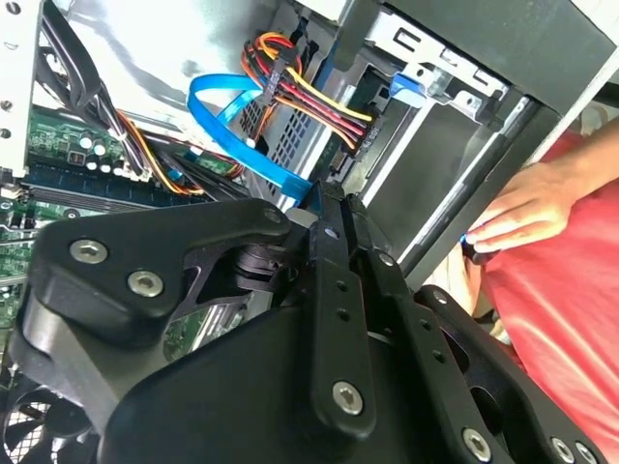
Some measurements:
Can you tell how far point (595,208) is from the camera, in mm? The depth is 605mm.
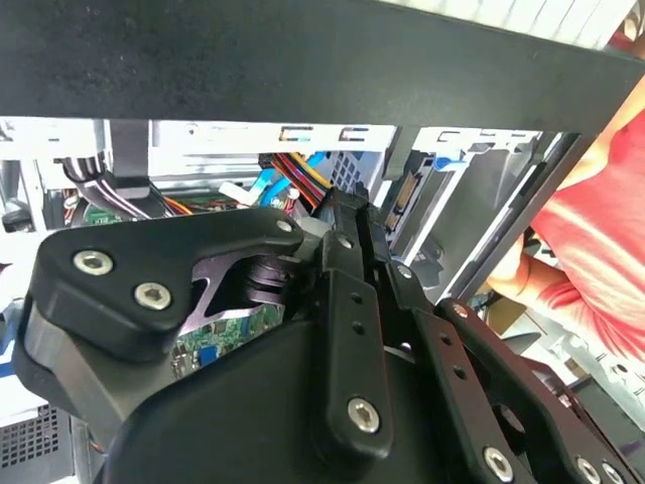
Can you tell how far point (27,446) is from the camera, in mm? The depth is 246mm.
